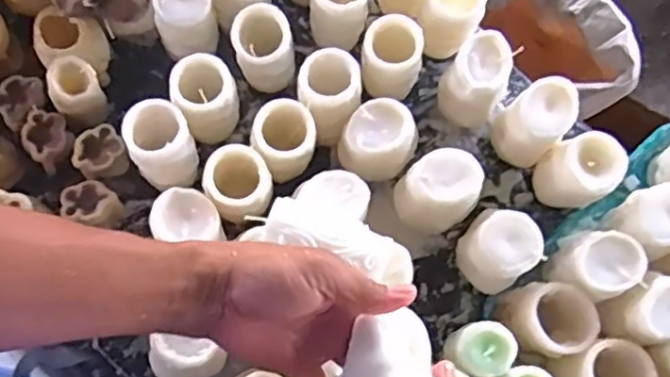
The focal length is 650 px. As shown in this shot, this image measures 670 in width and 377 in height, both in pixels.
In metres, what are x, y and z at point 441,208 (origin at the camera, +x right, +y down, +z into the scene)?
(0.103, 0.020, 0.632)

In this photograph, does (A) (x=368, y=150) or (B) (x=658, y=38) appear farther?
(B) (x=658, y=38)

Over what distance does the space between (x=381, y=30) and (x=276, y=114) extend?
0.134 metres

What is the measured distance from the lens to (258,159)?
611 mm

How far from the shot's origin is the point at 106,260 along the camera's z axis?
0.383m

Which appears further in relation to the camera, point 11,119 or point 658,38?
point 658,38

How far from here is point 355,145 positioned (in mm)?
632

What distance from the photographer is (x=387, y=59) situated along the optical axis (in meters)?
0.666

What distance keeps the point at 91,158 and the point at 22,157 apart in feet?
0.306

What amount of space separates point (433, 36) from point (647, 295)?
1.101 feet

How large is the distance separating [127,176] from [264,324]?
35.2 centimetres

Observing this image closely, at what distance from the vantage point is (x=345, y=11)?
671mm

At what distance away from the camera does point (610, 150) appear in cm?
62.7

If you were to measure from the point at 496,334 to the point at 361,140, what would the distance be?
0.219 metres

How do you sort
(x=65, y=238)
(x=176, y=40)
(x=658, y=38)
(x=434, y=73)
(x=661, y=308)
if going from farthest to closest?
(x=658, y=38) > (x=434, y=73) > (x=176, y=40) > (x=661, y=308) > (x=65, y=238)

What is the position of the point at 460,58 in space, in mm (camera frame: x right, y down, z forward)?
(127, -131, 657)

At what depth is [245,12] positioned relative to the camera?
0.643 metres

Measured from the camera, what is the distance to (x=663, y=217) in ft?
2.059

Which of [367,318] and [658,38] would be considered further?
[658,38]

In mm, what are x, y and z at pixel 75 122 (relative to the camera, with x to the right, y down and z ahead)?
(-264, -67, 661)

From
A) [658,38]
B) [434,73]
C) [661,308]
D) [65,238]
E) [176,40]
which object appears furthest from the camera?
[658,38]

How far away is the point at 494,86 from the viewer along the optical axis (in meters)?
0.650

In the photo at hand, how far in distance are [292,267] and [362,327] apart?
0.062m
